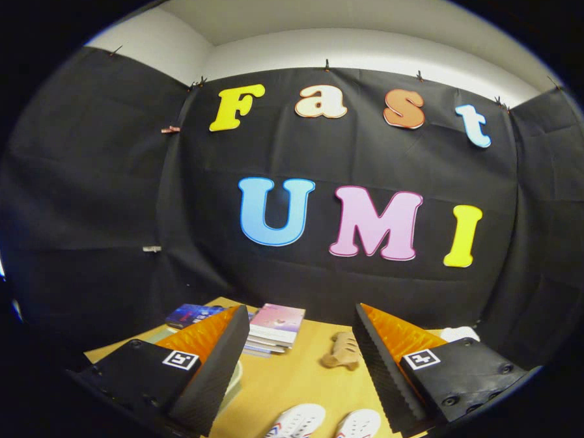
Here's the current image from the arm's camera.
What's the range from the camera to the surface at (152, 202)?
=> Roughly 1081 mm.
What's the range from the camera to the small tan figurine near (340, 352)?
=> Roughly 505 mm.
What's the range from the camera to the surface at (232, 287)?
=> Roughly 1082 mm.
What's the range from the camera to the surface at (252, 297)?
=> Roughly 1016 mm.
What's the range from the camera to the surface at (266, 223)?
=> Roughly 981 mm.
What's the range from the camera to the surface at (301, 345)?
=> Roughly 620 mm.
